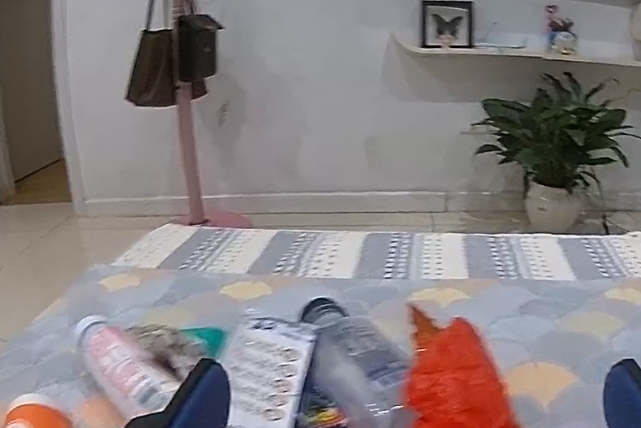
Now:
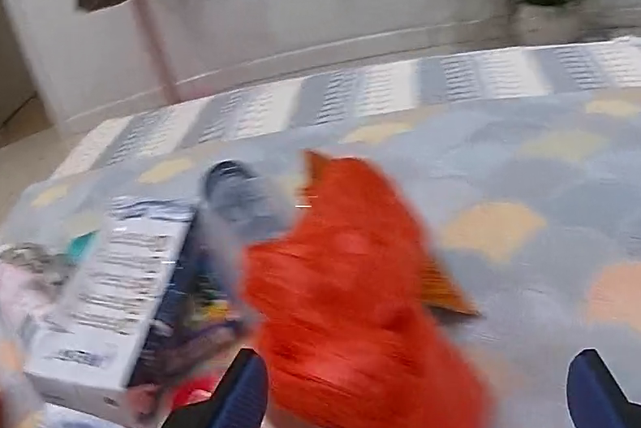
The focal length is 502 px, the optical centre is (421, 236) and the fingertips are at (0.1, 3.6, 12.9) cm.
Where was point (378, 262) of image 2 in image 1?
[496, 391]
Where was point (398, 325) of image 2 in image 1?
out of view
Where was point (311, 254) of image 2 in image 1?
[463, 379]
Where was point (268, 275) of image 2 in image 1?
[436, 389]
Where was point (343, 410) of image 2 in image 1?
out of view
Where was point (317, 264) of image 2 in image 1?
[466, 386]
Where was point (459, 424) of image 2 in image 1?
out of view
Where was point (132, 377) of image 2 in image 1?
out of view
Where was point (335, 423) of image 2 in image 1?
out of view
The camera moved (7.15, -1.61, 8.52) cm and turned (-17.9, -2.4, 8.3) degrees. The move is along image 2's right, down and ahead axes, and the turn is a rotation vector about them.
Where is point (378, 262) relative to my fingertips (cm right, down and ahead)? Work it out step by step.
Match in image 1: (496, 391)
Lens distortion: small
Without the rotation = (496, 391) rotated by (17.9, 2.4, -8.3) degrees = (524, 217)
Parallax in x = 524 - 378 = 146 px
Pixels from centre = 524 - 421 = 103 px
Depth = (focal length · move right - pixels from centre · move ahead) / parallax = (502 · 7.15 - 103 · 8.52) / 146 = (3589.3 - 877.56) / 146 = 2711.74 / 146 = 18.6 cm
Right of the camera = (x - centre x) · depth / focal length = (378 - 421) · 18.6 / 502 = -1.6 cm
Down from the camera = (y - centre y) · depth / focal length = (262 - 236) · 18.6 / 502 = 1.0 cm
Offset = (right, down, depth) - fingertips = (-1.6, 1.0, 18.6) - (0.1, 3.6, 12.9) = (-1.7, -2.6, 5.7) cm
Is that point where the fingertips would close? no
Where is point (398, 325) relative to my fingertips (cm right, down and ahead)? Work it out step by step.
Match in image 1: out of view, so can't triangulate
Depth by eye ≈ 17.0 cm
Right of the camera = (x - centre x) · depth / focal length = (398 - 421) · 17.0 / 502 = -0.8 cm
Down from the camera = (y - centre y) · depth / focal length = (325 - 236) · 17.0 / 502 = 3.0 cm
Offset = (right, down, depth) - fingertips = (-0.8, 3.0, 17.0) - (0.1, 3.6, 12.9) = (-0.9, -0.6, 4.1) cm
Is that point where the fingertips would close? no
